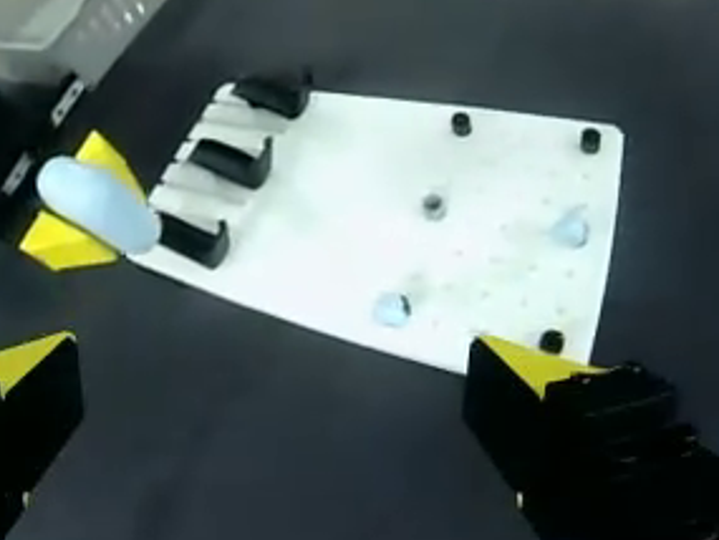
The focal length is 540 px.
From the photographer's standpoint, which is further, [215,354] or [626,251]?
[215,354]

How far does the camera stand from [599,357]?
24.2 cm

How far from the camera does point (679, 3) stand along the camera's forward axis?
0.319 meters

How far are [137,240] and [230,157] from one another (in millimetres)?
137

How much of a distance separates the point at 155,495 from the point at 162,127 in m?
0.284

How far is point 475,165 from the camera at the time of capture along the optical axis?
0.996ft

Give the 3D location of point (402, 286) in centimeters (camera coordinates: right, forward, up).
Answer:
(2.3, 28.3, -0.9)

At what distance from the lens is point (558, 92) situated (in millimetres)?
314

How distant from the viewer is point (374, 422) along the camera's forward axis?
25.9 cm

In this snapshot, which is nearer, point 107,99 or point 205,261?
point 205,261

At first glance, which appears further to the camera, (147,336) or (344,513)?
(147,336)

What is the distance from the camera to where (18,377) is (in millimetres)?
76

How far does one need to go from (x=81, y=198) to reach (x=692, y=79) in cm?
35.9

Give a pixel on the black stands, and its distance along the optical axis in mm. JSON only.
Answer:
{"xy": [228, 165], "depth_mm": 327}

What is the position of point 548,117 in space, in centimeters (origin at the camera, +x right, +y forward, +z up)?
(12.0, 30.9, 9.0)

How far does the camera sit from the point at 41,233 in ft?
0.675

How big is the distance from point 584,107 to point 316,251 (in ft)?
0.619

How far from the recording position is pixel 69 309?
34.1 centimetres
